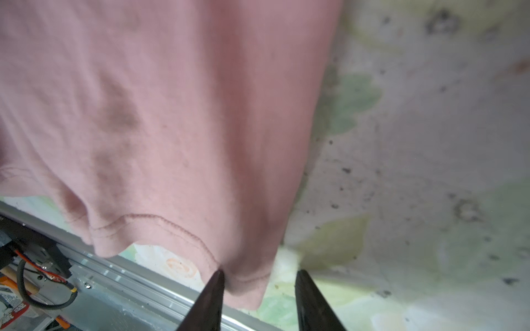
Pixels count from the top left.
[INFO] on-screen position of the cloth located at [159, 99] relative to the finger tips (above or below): above
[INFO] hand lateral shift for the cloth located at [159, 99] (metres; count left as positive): 0.034
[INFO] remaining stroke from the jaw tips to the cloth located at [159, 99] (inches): 0.3
